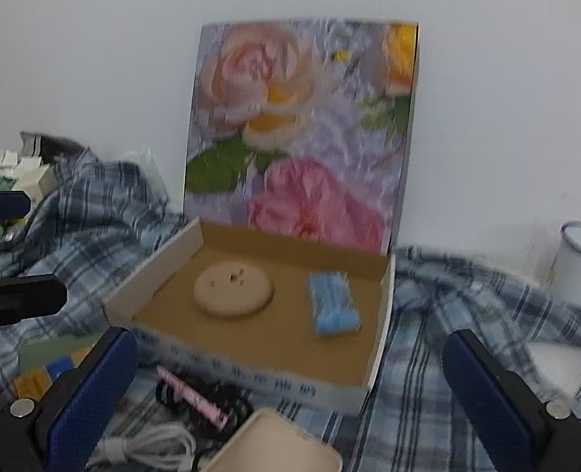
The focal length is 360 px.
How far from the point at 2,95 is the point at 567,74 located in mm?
1169

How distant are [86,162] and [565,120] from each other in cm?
72.0

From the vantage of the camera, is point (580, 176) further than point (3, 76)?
No

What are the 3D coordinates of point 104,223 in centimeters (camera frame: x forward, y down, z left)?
(48.0, -1.7, 26.9)

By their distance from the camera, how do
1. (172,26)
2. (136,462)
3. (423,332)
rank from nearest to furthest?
1. (136,462)
2. (423,332)
3. (172,26)

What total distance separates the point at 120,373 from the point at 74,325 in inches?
11.33

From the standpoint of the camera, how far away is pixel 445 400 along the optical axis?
258 millimetres

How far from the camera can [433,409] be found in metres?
0.25

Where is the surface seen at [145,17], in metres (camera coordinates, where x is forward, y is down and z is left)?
(0.473, -0.349, 0.232)

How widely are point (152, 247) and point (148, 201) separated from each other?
0.12 metres

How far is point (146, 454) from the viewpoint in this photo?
0.656 feet

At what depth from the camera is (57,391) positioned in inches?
2.76

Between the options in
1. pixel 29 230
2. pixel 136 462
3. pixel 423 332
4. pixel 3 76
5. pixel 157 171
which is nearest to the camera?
pixel 136 462

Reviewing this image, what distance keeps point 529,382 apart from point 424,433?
0.10 meters

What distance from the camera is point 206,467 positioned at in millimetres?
180

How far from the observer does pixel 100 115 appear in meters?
0.58

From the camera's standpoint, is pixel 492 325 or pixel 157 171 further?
pixel 157 171

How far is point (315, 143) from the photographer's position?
1.384 feet

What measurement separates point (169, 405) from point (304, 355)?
0.12m

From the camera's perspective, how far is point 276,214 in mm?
459

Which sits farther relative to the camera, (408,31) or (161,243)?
(161,243)

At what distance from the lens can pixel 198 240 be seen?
43.6 cm

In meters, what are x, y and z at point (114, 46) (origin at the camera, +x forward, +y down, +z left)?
(0.512, -0.324, 0.304)
